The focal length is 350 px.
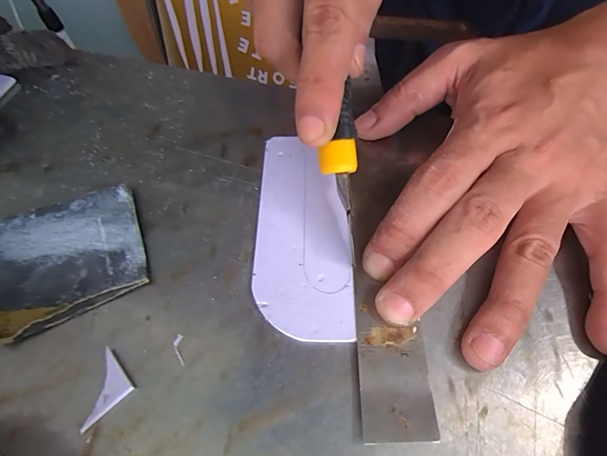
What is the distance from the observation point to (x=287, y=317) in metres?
0.140

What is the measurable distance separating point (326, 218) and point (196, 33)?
0.860 m

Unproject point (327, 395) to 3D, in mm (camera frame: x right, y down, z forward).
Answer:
(9, 61, 127)

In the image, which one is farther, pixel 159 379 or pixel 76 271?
pixel 76 271

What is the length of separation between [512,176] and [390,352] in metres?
0.082

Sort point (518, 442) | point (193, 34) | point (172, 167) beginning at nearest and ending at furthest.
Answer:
1. point (518, 442)
2. point (172, 167)
3. point (193, 34)

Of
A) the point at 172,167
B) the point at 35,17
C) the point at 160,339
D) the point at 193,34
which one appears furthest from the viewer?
the point at 35,17

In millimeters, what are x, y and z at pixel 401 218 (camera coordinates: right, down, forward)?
(39, -4, 134)

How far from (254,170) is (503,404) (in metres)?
0.150

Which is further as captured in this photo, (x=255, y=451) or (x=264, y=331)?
(x=264, y=331)

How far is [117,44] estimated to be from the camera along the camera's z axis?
1271 millimetres

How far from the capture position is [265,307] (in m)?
0.143

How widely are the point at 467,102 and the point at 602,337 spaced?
11.1cm

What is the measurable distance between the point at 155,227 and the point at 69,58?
0.149 metres

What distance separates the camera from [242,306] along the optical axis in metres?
0.147

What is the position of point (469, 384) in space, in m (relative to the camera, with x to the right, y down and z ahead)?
(0.062, 0.058, 0.126)

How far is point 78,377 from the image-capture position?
5.37 inches

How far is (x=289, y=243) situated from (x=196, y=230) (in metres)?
0.045

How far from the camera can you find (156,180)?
18.3 cm

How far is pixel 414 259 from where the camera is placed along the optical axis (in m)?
0.129

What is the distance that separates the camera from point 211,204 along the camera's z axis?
174 millimetres

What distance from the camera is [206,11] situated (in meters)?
0.808

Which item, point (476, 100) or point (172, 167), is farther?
point (172, 167)
